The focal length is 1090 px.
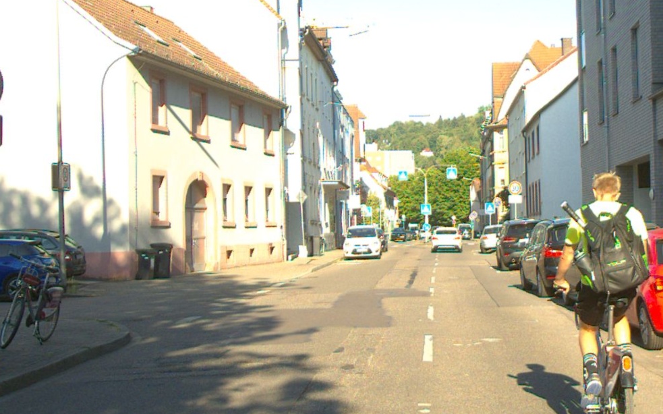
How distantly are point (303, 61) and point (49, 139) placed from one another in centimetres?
2582

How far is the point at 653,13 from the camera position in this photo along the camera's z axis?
27.7 metres

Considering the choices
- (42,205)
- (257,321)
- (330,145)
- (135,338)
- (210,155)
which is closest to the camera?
(135,338)

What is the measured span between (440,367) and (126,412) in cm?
360

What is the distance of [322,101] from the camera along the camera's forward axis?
219ft

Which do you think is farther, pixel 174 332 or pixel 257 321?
pixel 257 321

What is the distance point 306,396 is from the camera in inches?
391

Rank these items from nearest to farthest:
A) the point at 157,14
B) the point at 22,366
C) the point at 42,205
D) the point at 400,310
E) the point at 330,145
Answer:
the point at 22,366 → the point at 400,310 → the point at 42,205 → the point at 157,14 → the point at 330,145

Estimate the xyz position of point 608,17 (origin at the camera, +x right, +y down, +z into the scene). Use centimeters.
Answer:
(867, -565, 3370)

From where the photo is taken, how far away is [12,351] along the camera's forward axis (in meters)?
14.2

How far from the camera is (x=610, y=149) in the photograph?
3460 cm

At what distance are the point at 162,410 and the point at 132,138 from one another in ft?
81.4

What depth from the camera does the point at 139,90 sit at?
34384 mm

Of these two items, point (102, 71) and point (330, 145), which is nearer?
point (102, 71)

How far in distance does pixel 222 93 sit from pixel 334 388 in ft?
106

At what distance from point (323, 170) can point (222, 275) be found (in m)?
30.7

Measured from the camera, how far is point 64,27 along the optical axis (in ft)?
112

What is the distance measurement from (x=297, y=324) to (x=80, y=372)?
5140mm

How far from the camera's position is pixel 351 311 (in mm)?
20076

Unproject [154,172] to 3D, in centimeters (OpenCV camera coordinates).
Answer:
(-570, -107, 3534)

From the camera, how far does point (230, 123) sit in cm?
4249

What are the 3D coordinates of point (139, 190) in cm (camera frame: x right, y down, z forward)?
(-598, -48, 3421)

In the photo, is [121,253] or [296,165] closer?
[121,253]
